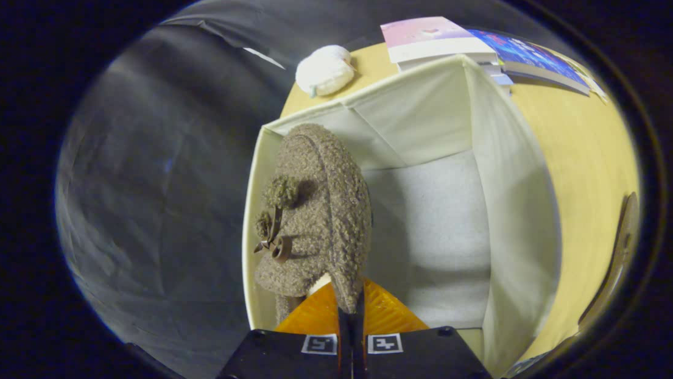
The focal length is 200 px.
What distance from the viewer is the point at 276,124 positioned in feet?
0.55

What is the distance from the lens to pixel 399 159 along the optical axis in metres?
0.22

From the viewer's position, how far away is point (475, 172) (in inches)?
7.18

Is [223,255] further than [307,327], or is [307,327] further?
[223,255]

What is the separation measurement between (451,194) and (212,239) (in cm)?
59.7

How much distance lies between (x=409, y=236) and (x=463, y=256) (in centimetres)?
7.2

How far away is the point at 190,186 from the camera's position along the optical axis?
441 millimetres

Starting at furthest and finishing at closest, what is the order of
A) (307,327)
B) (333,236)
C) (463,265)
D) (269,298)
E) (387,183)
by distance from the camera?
1. (387,183)
2. (463,265)
3. (269,298)
4. (333,236)
5. (307,327)

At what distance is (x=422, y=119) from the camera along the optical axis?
14.5cm

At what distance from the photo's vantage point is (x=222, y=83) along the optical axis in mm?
477

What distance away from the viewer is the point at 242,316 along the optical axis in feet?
1.69

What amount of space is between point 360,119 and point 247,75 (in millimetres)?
654

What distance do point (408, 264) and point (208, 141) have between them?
59.0 centimetres

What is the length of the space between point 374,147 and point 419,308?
227mm

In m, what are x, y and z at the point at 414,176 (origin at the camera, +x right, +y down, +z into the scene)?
(0.093, -0.019, 0.228)

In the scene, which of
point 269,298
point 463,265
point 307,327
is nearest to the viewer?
point 307,327

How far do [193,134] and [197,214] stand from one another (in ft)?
0.84

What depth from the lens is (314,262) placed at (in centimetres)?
10.5

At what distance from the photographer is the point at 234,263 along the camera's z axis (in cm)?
53.5

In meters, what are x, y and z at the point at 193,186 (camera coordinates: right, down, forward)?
(-0.396, -0.021, 0.449)

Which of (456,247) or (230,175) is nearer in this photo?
(456,247)

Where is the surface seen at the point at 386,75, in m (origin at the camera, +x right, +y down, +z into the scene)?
(0.096, -0.277, 0.344)

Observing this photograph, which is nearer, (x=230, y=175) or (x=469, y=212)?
(x=469, y=212)
